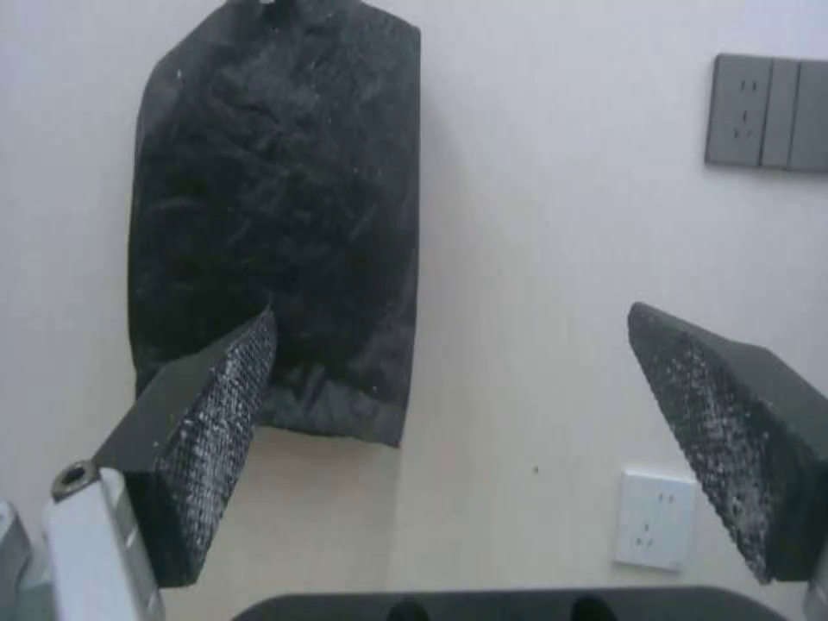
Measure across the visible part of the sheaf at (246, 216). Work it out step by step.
Physical size ≈ 28.7 cm
Endpoints: (131, 211), (418, 225)
Apparent size = √((418 − 131)² + (225 − 211)²) = 287 px
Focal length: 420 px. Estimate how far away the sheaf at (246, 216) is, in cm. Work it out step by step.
Depth = focal length × physical size / apparent size = 420 × 28.7 / 287 = 42.0 cm
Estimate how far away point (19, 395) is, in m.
0.495
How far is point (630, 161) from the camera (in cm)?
44.3
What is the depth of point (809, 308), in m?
0.456
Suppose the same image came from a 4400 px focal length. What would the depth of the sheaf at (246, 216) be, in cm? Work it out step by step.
Depth = focal length × physical size / apparent size = 4400 × 28.7 / 287 = 440.0 cm
